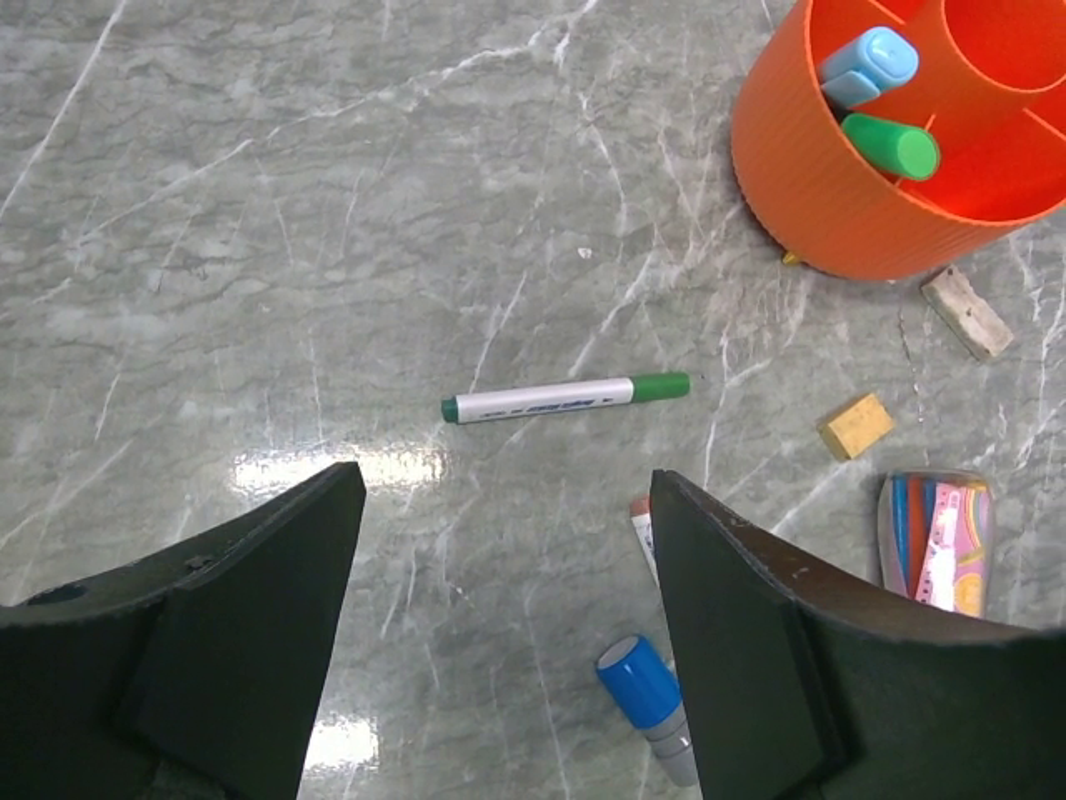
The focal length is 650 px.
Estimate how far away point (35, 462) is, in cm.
28.1
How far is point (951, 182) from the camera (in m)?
0.331
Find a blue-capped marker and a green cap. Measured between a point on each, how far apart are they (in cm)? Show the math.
Blue-capped marker: pixel (875, 62), depth ≈ 22.9 cm
Green cap: pixel (905, 150), depth ≈ 24.5 cm
Offset in the image plane ≈ 3.2 cm
Depth offset = 24.5 − 22.9 = 1.6 cm
Distance = √(offset in the image plane² + depth offset²) = √(3.2² + 1.6²) = 3.6 cm
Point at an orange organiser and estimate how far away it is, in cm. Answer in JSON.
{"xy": [986, 92], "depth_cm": 25.7}
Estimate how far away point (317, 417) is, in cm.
30.3
